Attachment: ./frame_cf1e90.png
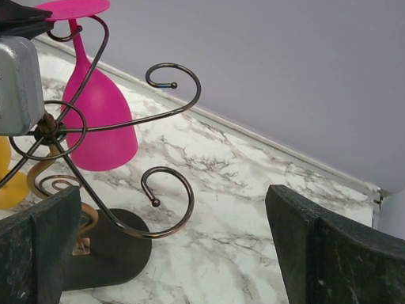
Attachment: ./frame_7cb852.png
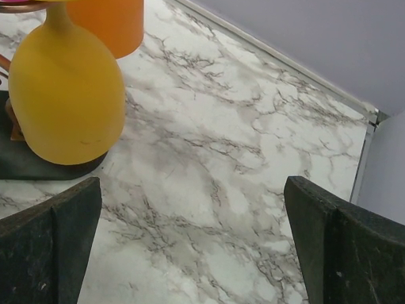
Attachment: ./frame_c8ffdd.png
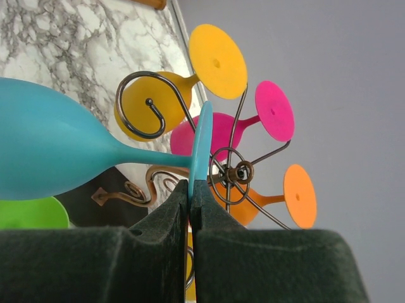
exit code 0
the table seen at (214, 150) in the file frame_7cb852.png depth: 49 cm
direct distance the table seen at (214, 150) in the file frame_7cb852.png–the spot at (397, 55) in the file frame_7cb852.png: 35 cm
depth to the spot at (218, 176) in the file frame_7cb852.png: 47 cm
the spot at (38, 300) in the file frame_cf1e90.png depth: 10 cm
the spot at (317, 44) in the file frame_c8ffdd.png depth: 51 cm
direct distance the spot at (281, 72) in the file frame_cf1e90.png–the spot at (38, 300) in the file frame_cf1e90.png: 55 cm
